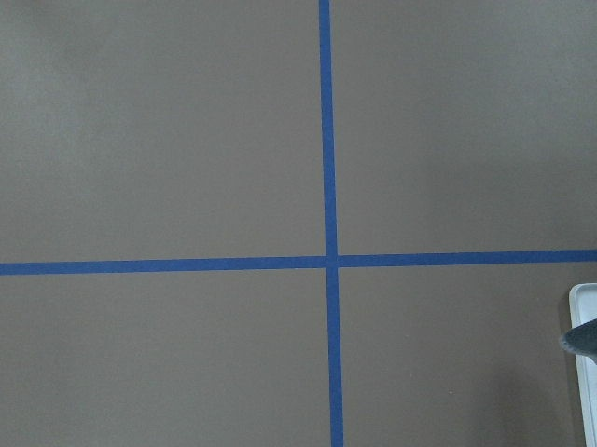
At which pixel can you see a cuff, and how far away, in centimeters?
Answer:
I can't find the cuff in this picture.
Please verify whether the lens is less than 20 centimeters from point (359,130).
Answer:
No.
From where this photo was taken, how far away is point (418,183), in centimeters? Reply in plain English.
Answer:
37.1 centimeters from the camera.
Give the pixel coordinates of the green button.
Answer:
This image doesn't seem to have a green button in it.
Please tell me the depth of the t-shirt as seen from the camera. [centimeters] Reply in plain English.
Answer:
I can't spot any t-shirt.
